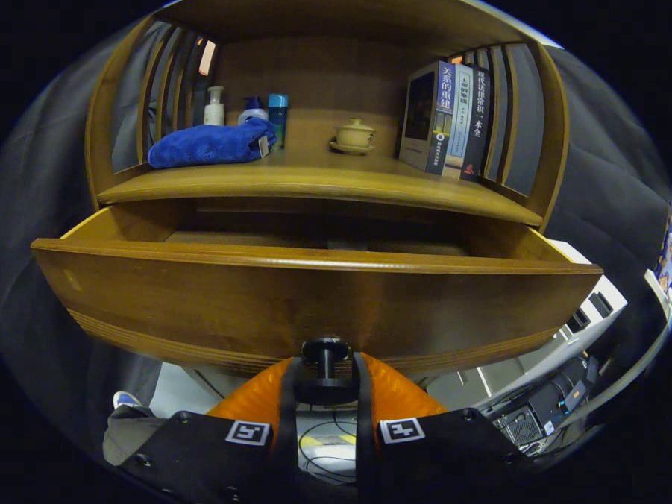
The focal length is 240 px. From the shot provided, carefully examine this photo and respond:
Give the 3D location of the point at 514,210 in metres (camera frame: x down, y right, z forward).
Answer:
(-0.059, 0.210, 0.229)

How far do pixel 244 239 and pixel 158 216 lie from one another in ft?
0.476

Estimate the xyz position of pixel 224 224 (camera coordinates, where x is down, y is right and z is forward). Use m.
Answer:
(-0.056, -0.193, 0.390)

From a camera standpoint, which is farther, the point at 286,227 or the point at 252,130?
the point at 286,227

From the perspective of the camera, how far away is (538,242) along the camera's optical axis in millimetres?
214

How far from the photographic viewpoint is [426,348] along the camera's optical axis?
14.5 centimetres

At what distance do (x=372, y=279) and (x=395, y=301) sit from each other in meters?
0.021

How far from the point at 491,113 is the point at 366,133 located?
0.243 m

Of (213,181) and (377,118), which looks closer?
(213,181)

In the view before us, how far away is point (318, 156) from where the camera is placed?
0.381 metres

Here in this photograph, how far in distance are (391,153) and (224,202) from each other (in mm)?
393

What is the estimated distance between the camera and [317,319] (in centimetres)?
12.6

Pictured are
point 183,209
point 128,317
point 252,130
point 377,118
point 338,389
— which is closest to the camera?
point 338,389

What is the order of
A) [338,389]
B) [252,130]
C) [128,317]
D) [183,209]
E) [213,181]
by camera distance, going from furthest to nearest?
[183,209] → [252,130] → [213,181] → [128,317] → [338,389]

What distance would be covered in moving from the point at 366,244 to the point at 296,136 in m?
0.348

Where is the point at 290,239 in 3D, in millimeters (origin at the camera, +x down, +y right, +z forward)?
(-21, -67, 355)

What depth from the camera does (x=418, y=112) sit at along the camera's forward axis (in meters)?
0.362

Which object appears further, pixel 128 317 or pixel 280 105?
pixel 280 105

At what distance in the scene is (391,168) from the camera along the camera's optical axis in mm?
328

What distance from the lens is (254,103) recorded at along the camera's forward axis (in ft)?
1.291

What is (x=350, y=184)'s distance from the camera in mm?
209

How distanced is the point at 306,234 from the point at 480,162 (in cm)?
33.1

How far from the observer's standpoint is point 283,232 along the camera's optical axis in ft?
1.242
